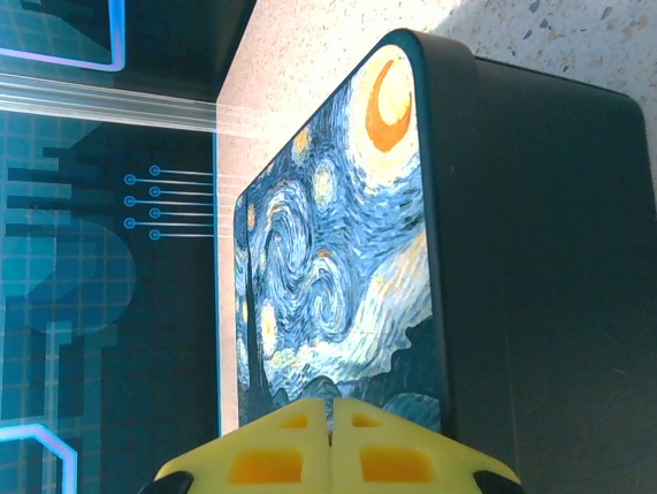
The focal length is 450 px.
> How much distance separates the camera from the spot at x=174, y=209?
roughly 763 mm
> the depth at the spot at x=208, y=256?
roughly 775 mm
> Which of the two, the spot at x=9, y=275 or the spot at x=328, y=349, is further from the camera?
the spot at x=9, y=275
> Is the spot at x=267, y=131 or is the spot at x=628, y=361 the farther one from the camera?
the spot at x=267, y=131
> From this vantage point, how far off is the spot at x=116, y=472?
roughly 665 mm
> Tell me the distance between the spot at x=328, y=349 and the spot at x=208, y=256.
roughly 679 mm
